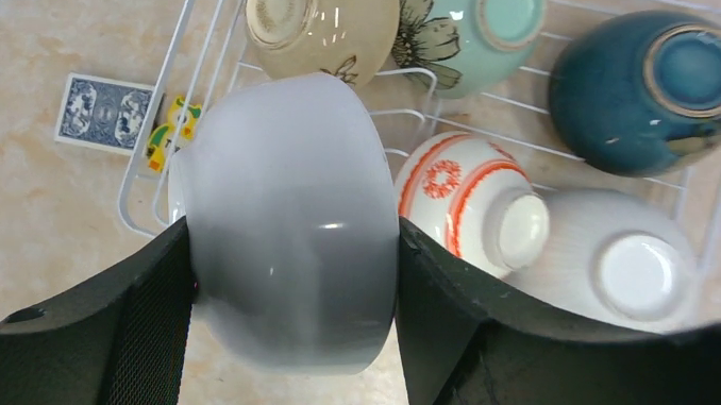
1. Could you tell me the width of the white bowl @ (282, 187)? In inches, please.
My estimate is 2.3in.
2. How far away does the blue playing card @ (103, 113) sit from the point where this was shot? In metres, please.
It's roughly 0.410m from the lens.
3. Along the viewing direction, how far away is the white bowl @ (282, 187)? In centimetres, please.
Roughly 12.1cm.
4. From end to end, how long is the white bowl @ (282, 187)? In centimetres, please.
I'd say 8.6cm.
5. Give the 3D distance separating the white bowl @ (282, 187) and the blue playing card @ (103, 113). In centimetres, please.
Straight line: 33.9cm.
